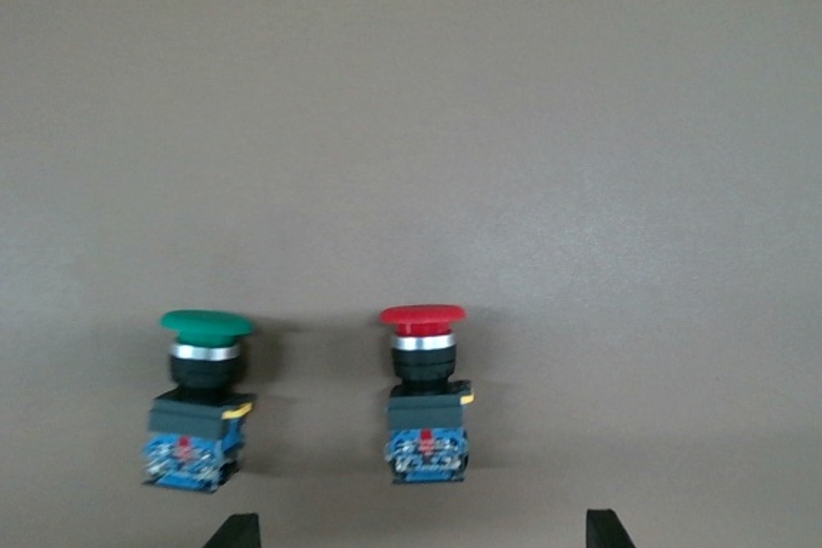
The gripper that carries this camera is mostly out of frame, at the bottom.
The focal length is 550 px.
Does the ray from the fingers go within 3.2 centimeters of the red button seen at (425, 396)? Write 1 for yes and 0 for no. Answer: 1
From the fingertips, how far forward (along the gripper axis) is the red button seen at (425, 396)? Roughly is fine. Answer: 3 inches
